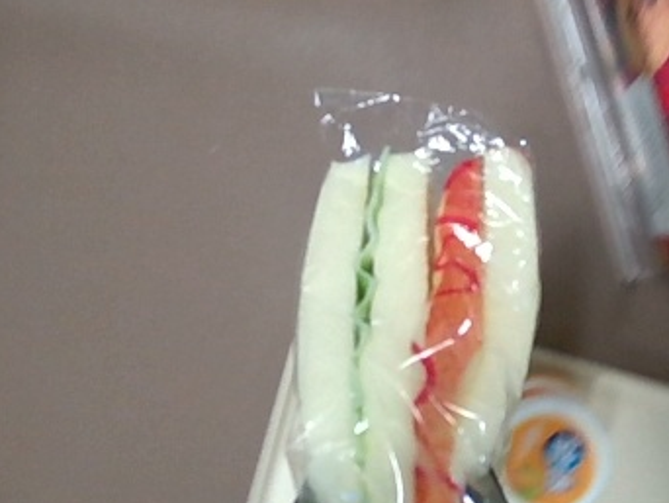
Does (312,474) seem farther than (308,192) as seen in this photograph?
No

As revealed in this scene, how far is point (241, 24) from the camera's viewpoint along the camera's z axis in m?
0.451

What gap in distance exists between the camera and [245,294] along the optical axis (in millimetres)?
454

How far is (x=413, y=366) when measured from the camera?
14.2 cm

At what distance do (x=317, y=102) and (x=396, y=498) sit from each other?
33.8 cm

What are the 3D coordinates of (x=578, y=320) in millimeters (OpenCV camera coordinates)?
(137, 39, 411)

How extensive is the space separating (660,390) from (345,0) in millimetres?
285

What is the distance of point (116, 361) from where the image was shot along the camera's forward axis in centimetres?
47.2

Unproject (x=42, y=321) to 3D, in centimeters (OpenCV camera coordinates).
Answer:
(-17.0, 4.1, 48.2)

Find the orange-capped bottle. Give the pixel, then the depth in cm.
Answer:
(552, 455), 33.6 cm

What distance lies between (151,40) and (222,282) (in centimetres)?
15.0

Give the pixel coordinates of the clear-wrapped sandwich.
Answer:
(409, 333)

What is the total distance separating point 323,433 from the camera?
138 millimetres

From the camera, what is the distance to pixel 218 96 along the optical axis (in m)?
0.455

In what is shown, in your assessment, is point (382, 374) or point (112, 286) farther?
point (112, 286)

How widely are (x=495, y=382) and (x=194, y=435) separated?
0.350 m

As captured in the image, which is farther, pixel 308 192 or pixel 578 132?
pixel 308 192

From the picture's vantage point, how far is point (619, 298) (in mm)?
406

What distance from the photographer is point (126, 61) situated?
467 mm
